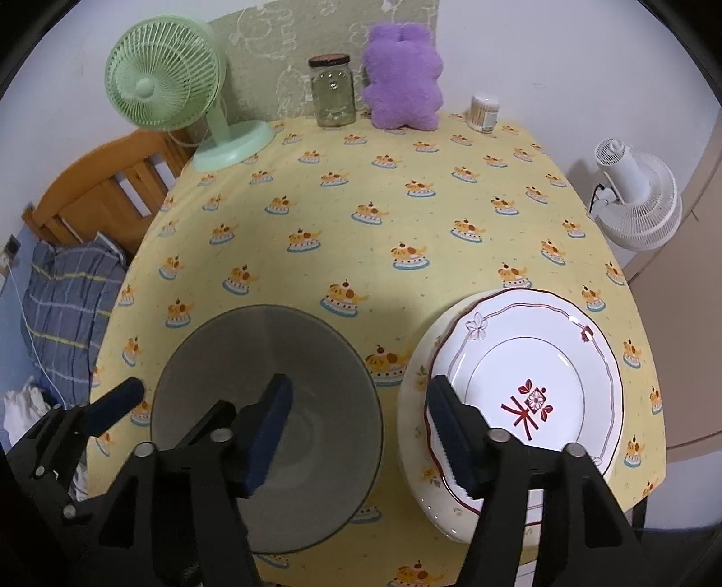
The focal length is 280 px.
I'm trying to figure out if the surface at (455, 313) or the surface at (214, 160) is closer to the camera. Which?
the surface at (455, 313)
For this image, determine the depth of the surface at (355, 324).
approximately 25.3 cm
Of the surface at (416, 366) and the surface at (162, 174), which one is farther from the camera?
the surface at (162, 174)
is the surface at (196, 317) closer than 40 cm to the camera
yes
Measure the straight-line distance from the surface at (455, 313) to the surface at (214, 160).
approximately 47.1 cm
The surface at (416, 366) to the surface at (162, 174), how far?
approximately 80.0 cm
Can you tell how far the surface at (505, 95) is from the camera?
approximately 41.2 cm
